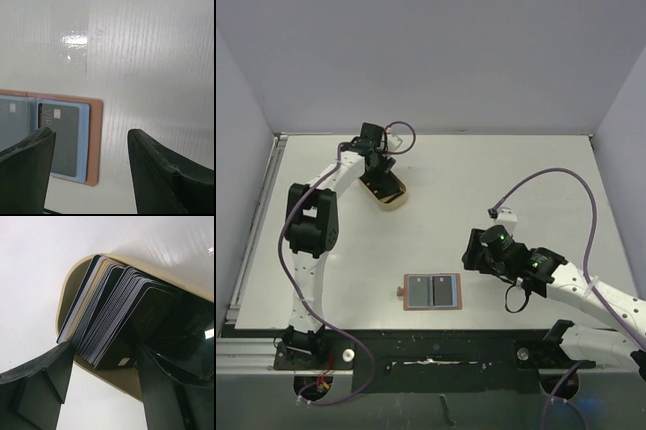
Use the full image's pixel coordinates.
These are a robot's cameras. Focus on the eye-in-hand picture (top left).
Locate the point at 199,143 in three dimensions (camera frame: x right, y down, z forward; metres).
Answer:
(0.093, 0.037, 0.235)

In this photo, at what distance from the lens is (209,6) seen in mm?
216

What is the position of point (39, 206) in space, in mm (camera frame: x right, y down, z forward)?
(-34, 49, 110)

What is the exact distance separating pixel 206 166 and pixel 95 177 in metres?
0.121

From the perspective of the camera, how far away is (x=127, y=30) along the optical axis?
0.239m

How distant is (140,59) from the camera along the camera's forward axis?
240 millimetres

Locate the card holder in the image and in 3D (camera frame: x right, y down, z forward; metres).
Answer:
[93,141], at (-0.015, 0.040, 0.263)

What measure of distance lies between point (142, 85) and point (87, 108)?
6.5 cm

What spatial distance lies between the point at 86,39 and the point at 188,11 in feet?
0.353

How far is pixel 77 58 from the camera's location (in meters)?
0.259

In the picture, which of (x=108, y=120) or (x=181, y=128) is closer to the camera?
(x=181, y=128)

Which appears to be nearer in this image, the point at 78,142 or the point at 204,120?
the point at 204,120

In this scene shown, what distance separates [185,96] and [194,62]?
0.111ft

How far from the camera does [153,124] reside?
24.5cm

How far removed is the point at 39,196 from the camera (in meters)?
0.110

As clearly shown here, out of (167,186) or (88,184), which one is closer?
(167,186)

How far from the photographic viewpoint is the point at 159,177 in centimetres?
8.1

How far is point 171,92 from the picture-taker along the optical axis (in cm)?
23.6
